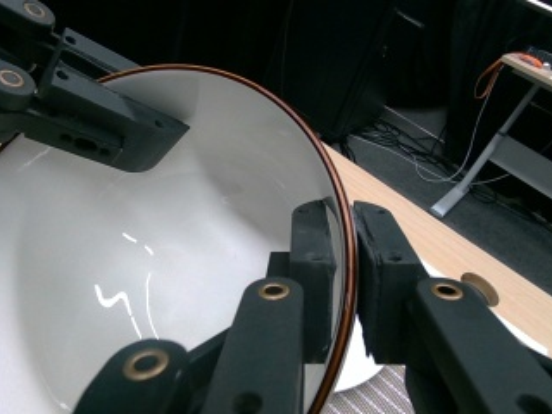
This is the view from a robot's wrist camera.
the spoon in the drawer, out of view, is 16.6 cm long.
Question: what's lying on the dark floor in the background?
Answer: some loose cables

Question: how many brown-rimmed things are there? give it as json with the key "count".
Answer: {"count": 1}

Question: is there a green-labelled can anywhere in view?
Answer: no, there's no green-labelled can in view.

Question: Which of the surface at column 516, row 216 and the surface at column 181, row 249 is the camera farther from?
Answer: The surface at column 516, row 216

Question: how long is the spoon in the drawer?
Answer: the spoon in the drawer is 16.6 cm long.

